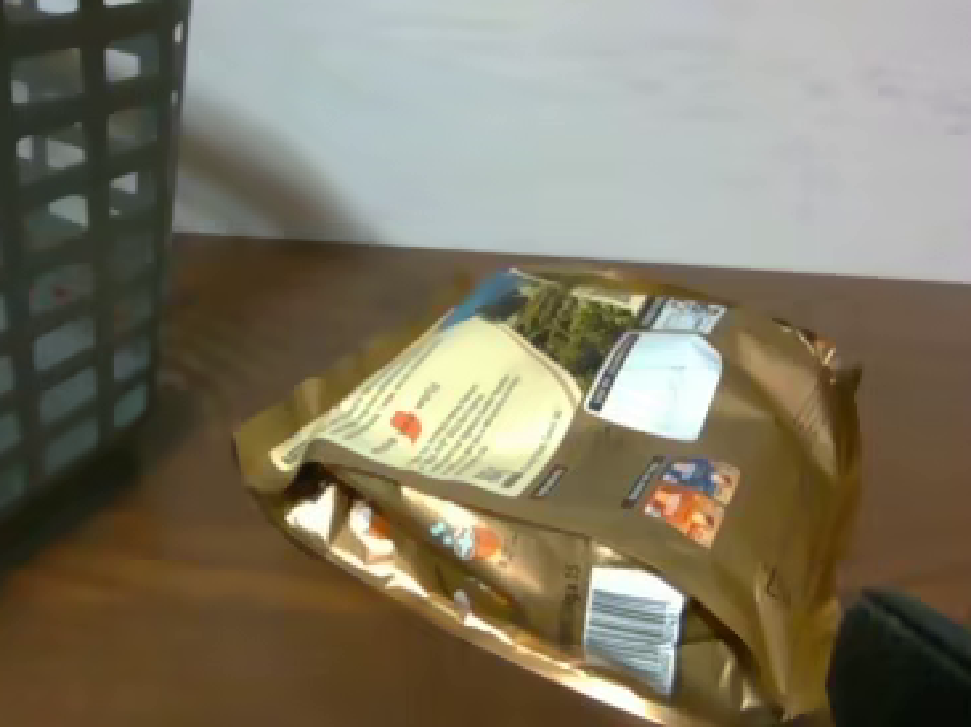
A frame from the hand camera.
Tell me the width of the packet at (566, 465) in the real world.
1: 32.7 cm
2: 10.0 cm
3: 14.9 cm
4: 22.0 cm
4
